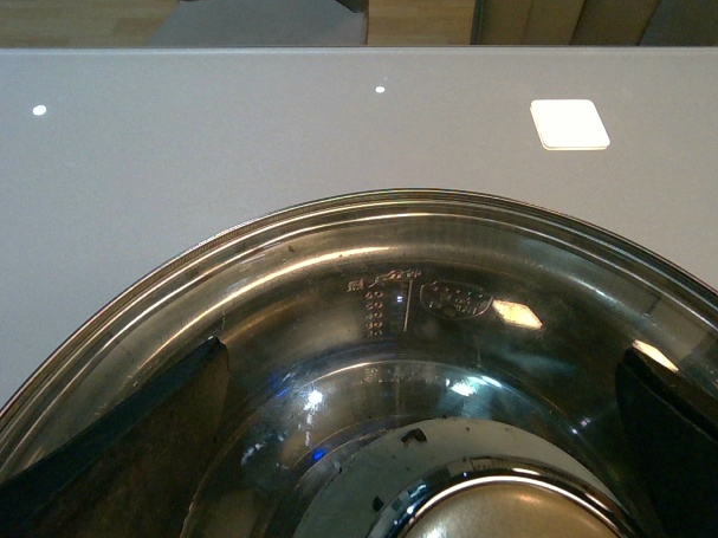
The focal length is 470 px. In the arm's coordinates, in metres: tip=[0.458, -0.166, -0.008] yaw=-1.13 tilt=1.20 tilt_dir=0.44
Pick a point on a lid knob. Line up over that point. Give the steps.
Lid knob: pixel (498, 518)
Where the gripper would land: (378, 522)
Offset right in the image ≈ 0.007 m
Offset up in the image ≈ -0.033 m
Image right, in the arm's axes = (cos(yaw), sin(yaw)) = (cos(-1.13), sin(-1.13)) = (0.427, -0.904)
Image up, in the arm's axes = (-sin(yaw), cos(yaw)) = (0.904, 0.427)
Move = offset right × image right + offset up × image up = 0.007 × (0.427, -0.904) + (-0.033) × (0.904, 0.427) = (-0.027, -0.020) m
Target = tip + move = (0.458, -0.166) + (-0.027, -0.020) = (0.431, -0.186) m
Length of the move = √((-0.027)² + (-0.020)²) = 0.034 m
Lined up before moving (within 0.02 m)? 0.034 ≥ 0.02, so no
